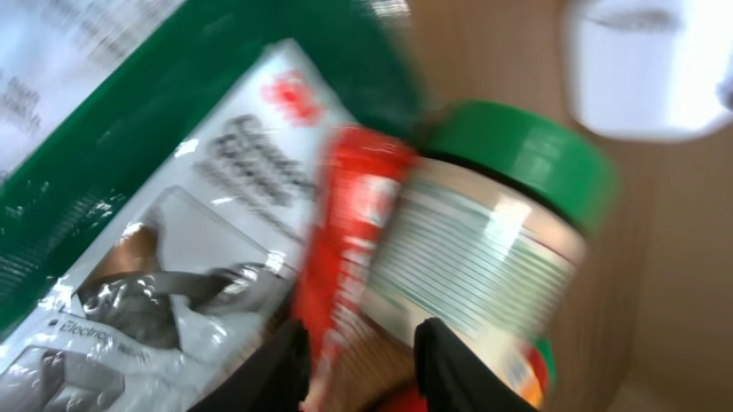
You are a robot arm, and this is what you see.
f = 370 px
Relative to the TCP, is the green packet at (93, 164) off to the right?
Nope.
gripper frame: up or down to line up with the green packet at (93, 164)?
Up.
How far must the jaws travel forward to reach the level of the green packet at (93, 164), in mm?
5 mm.
